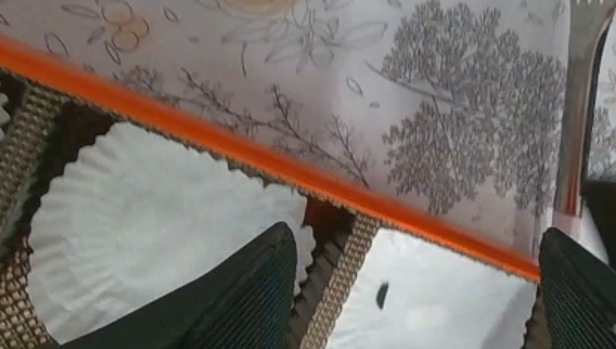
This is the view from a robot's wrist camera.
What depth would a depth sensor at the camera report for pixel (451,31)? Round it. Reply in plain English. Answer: Along the camera's viewing axis, pixel (451,31) is 26 centimetres out.
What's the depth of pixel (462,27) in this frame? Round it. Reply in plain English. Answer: As far as I can tell, pixel (462,27) is 26 centimetres from the camera.
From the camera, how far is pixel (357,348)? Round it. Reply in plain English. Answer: The distance between the lens and pixel (357,348) is 27 centimetres.
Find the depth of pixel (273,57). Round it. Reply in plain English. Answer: Pixel (273,57) lies at roughly 25 centimetres from the camera.
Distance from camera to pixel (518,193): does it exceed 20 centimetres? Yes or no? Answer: Yes
